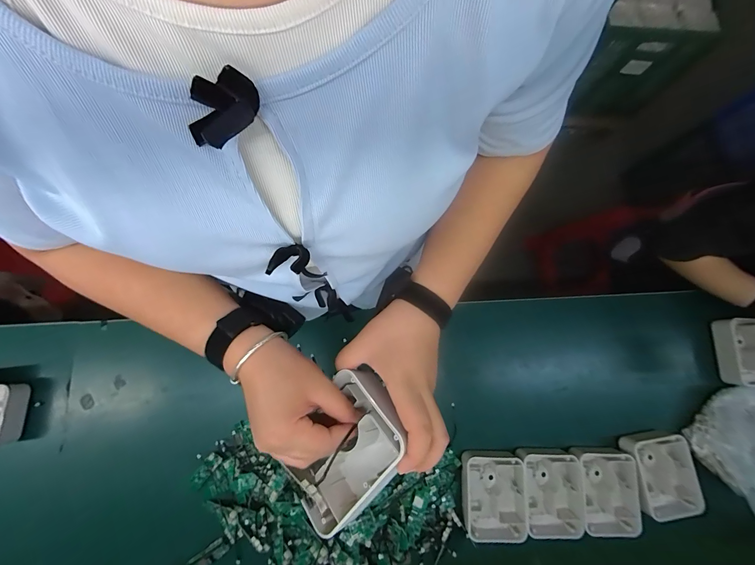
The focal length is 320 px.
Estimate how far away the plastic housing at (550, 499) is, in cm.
55.0
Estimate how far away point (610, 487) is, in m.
0.537
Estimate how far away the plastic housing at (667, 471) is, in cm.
56.3
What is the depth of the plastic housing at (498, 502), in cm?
55.1
